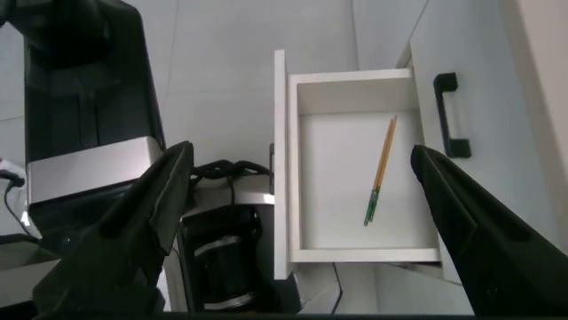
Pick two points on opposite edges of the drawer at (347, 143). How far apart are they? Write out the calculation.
Real span ≈ 31.8 cm
Edge pixels: (342, 72), (357, 261)
Span in pixels = √((357 - 342)² + (261 - 72)²) = 190 px
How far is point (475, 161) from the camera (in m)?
0.297
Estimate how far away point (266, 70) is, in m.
1.168
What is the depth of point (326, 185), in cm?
61.0
